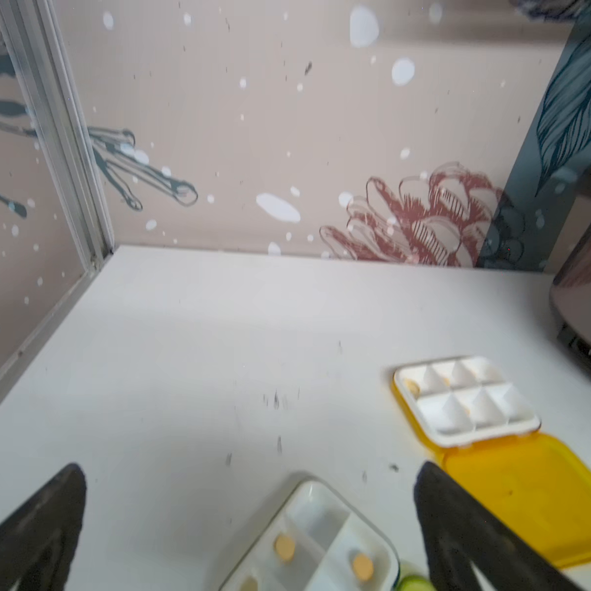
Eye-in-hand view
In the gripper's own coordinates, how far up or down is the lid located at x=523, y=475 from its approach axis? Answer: Down: 5.0 in.
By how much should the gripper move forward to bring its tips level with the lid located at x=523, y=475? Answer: About 3.6 in.
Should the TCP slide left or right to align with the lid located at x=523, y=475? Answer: Right.
